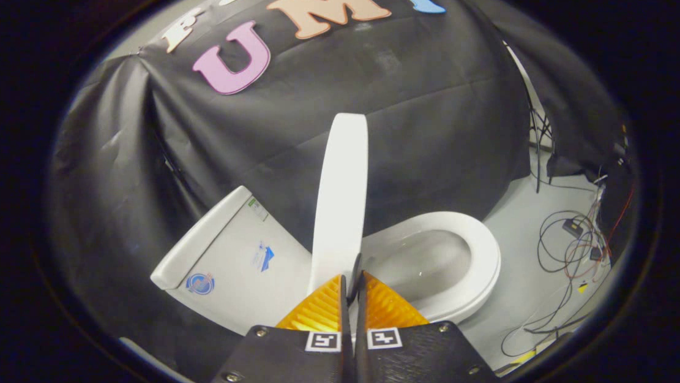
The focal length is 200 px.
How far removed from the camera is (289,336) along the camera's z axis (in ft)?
0.203

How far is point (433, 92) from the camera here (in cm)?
57.3

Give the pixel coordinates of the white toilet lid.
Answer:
(342, 194)

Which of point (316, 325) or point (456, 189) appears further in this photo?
point (456, 189)

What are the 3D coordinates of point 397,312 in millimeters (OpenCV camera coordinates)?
(30, 73, 85)

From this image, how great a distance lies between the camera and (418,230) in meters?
0.476

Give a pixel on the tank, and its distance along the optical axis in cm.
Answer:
(229, 261), 31.7 cm

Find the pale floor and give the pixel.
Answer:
(520, 291)

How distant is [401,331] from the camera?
0.062 meters

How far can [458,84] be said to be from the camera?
53.3 cm

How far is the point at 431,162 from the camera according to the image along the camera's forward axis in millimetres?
690

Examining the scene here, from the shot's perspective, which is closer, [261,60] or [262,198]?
[261,60]

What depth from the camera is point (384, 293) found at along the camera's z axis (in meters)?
0.106

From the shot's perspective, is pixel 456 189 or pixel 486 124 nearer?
pixel 486 124

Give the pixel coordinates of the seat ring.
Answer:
(483, 249)

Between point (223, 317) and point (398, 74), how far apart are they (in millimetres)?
873

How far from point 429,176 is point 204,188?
854mm

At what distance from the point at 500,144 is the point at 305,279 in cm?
92.4

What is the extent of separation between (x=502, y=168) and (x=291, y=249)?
924mm

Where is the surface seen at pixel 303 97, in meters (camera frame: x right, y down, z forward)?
(-0.128, -0.376, 0.619)

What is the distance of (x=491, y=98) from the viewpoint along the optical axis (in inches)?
20.95
